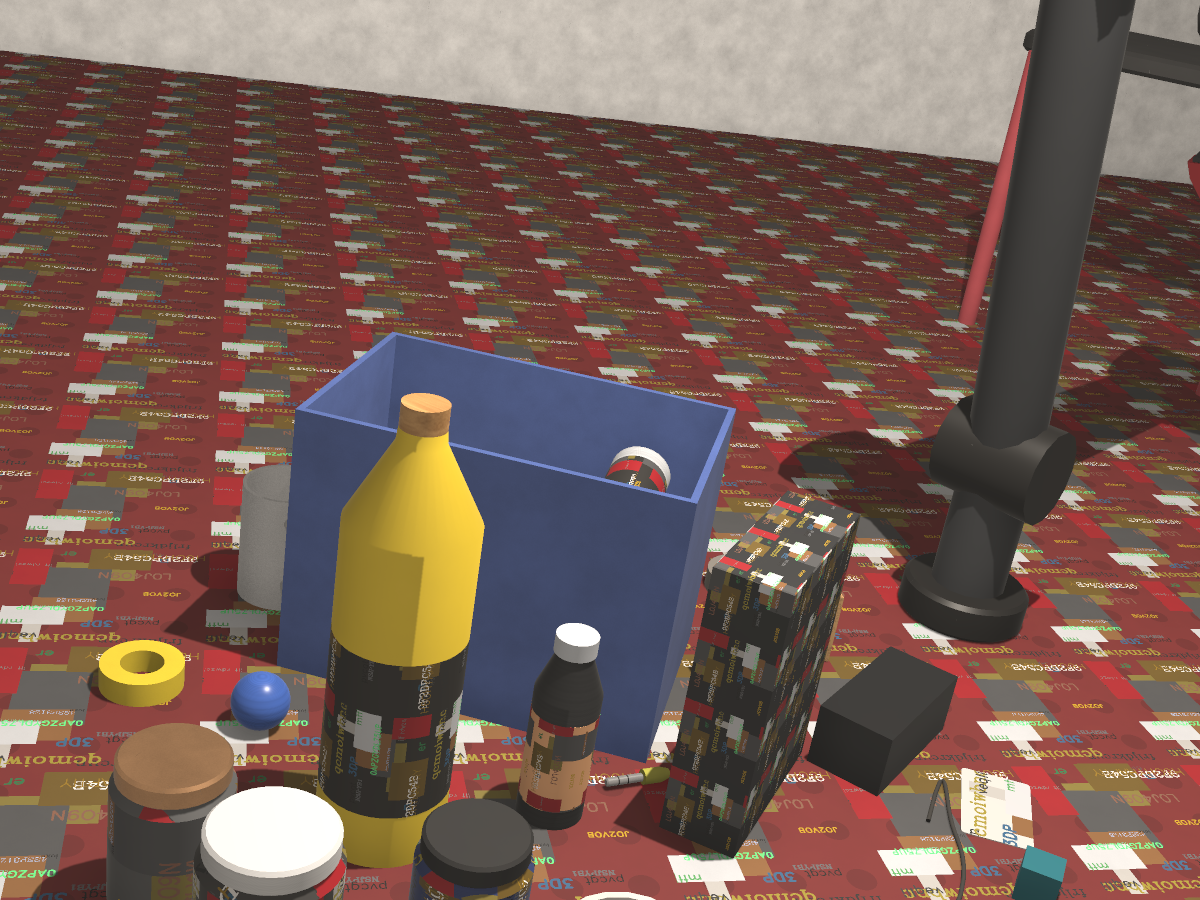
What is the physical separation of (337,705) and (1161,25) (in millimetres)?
3475

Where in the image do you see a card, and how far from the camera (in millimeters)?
(996, 809), 1093 millimeters

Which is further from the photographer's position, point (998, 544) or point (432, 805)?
point (998, 544)

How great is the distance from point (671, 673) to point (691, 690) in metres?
0.170

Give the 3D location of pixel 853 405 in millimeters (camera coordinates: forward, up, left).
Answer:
(1876, 58, -333)

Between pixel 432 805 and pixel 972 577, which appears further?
pixel 972 577

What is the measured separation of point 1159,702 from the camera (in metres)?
1.283

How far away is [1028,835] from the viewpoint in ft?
3.507

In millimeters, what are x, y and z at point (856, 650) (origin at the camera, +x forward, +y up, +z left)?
(1286, -180, -231)

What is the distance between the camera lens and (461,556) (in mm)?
856

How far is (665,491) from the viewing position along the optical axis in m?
1.161

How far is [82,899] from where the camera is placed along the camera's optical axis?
866 mm

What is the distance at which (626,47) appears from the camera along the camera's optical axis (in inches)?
135.02

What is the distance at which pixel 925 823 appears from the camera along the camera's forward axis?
1.064m

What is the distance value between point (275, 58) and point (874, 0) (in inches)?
57.18

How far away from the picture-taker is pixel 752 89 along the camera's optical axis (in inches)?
139.36

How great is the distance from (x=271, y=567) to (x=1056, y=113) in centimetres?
72.7

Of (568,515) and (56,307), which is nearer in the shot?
(568,515)
